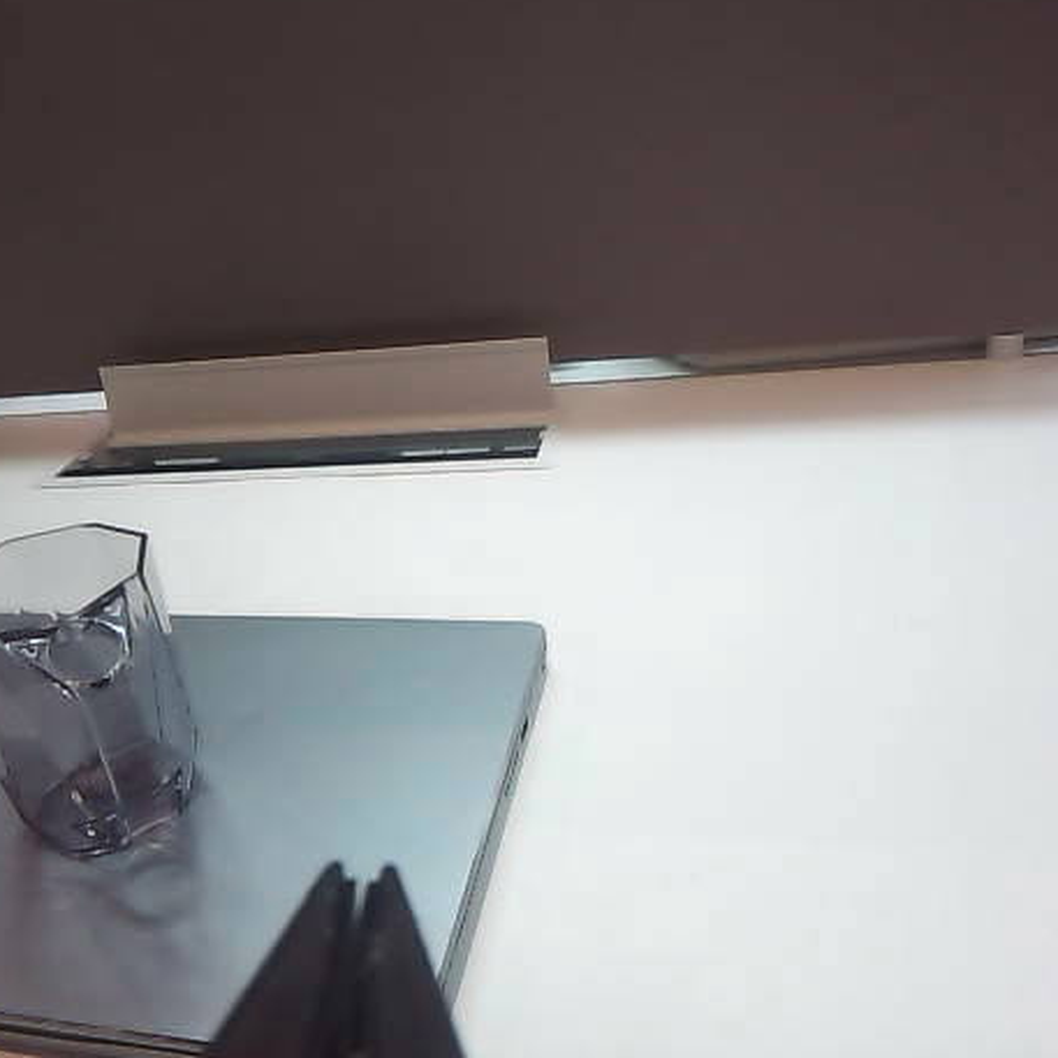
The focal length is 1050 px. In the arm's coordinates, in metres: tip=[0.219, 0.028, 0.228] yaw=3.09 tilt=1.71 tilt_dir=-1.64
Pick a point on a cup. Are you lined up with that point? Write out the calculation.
Cup: pixel (45, 635)
Where the gripper would land if lowered vertically: below the picture
Gap right in the picture ≈ -0.144 m
Gap up in the picture ≈ 0.221 m
Picture right, in the arm's axes = (cos(yaw), sin(yaw)) = (cos(3.09), sin(3.09)) = (-0.999, 0.052)
Picture up, in the arm's axes = (-sin(yaw), cos(yaw)) = (-0.052, -0.999)
Move = gap right × picture right + gap up × picture up = -0.144 × (-0.999, 0.052) + 0.221 × (-0.052, -0.999) = (0.132, -0.228) m
Goal = tip + move = (0.219, 0.028) + (0.132, -0.228) = (0.351, -0.200) m
Length of the move = √(0.132² + (-0.228)²) = 0.263 m
Lined up (within 0.02 m)? 0.263 ≥ 0.02, so no
